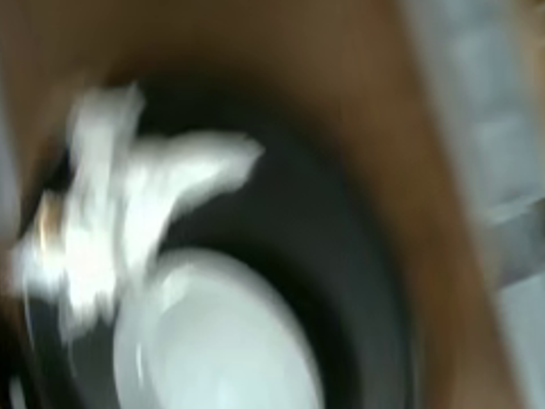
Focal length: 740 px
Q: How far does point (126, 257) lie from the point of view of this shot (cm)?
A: 56.4 cm.
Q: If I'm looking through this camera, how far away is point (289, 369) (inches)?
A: 19.5 in.
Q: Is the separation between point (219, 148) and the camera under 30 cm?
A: No.
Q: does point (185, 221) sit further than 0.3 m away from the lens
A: Yes.
